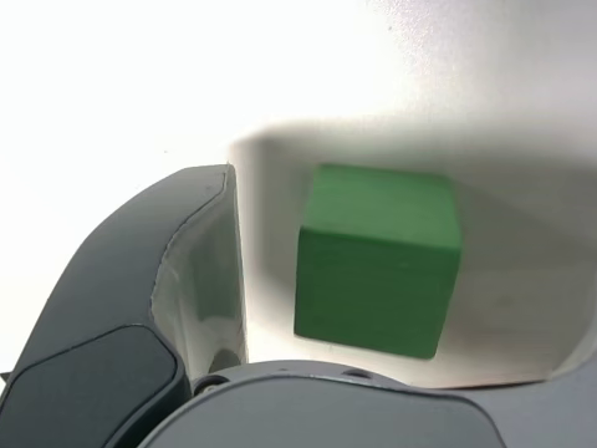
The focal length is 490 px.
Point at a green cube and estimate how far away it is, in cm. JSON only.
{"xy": [377, 259], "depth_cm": 12.4}
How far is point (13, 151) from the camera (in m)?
0.194
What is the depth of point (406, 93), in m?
0.140
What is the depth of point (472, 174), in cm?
14.6
